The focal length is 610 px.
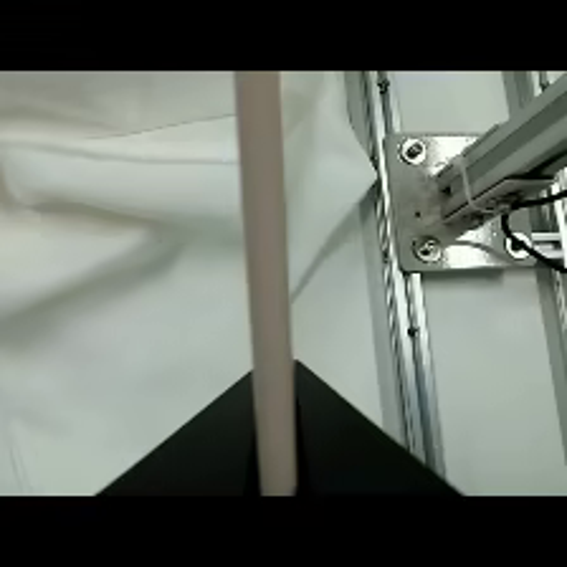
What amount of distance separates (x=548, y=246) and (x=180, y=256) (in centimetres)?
25.3

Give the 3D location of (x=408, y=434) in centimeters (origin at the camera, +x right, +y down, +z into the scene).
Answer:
(9.2, 9.0, 38.8)

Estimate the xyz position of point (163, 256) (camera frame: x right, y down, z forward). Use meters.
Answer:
(-0.063, -0.023, 0.379)

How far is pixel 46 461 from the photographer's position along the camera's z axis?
344 mm

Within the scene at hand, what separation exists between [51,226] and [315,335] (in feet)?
0.581

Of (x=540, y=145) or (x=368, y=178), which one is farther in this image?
(x=368, y=178)

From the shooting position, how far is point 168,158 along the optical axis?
384 mm

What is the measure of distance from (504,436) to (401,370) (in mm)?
83

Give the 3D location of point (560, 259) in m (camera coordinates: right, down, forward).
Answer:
(0.205, -0.024, 0.422)

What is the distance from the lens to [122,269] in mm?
373

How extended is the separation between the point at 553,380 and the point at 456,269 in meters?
0.104

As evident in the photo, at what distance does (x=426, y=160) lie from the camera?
40.9 cm

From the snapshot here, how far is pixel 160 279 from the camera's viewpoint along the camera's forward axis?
37.6cm

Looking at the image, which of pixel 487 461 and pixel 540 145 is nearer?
pixel 540 145

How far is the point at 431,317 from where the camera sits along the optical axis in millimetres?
404

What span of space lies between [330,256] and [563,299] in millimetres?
168

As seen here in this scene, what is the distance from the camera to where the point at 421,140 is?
1.348 feet

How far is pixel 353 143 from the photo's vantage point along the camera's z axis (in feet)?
1.301

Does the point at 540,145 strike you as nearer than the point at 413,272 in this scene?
Yes

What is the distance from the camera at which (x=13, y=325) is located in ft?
1.164

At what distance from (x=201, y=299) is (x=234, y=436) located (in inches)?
11.96
